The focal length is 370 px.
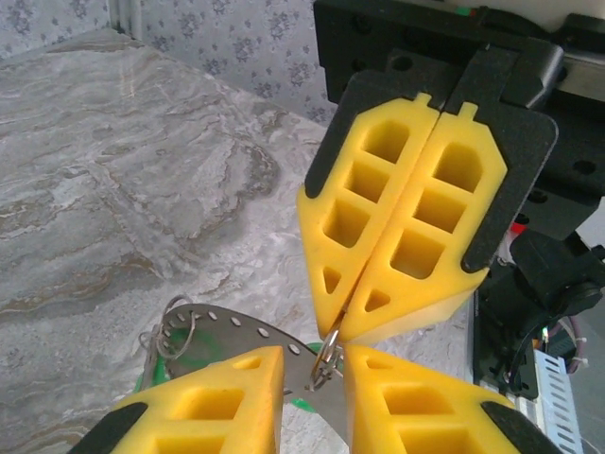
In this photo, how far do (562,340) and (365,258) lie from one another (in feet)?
1.642

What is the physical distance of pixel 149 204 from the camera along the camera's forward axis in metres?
0.421

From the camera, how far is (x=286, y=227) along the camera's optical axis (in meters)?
0.458

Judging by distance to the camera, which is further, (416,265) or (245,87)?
(245,87)

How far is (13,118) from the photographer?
0.451 m

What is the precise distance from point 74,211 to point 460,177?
1.338ft

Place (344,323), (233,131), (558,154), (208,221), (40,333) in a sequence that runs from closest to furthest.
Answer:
(344,323), (558,154), (40,333), (208,221), (233,131)

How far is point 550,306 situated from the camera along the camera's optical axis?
373mm

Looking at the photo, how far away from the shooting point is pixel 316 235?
0.313 ft

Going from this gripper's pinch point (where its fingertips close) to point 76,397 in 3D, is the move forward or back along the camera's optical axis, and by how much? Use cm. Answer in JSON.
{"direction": "forward", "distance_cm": 18.5}

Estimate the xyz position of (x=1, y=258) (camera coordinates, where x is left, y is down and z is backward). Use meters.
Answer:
(0.277, 0.028, -0.332)

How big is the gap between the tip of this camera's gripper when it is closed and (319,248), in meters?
0.030

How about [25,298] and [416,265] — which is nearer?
[416,265]

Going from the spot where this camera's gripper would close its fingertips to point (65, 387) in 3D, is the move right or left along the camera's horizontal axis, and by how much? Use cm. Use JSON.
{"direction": "left", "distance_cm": 18.6}

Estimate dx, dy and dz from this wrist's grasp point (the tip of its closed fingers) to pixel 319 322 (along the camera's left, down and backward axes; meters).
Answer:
(-0.002, -0.011, -0.001)

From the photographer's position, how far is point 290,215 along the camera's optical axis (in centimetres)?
47.5

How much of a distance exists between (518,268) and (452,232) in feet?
1.236

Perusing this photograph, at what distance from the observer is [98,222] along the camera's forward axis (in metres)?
0.386

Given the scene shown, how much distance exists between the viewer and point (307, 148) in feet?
1.916

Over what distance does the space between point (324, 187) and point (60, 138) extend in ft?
1.574

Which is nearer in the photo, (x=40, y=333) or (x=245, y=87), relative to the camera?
(x=40, y=333)

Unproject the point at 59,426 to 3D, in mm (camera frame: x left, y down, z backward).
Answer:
(178, 143, -264)

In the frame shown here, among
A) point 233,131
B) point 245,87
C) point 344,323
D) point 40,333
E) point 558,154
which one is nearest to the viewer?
point 344,323

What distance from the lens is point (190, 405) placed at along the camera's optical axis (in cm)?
6.9

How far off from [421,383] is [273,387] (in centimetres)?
2.9

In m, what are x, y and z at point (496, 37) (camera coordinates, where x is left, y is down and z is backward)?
(-0.048, -0.048, -0.093)

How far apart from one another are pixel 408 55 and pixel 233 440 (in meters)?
0.099
